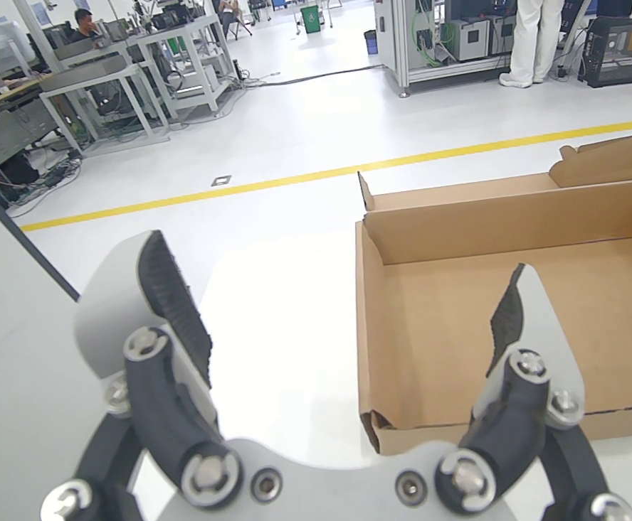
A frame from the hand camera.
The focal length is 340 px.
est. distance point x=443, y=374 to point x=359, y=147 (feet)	7.5
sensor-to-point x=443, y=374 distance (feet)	0.9
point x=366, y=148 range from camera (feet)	7.7
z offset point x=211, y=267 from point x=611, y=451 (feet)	5.1
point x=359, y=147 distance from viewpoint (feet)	7.8
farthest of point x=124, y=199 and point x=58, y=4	point x=58, y=4
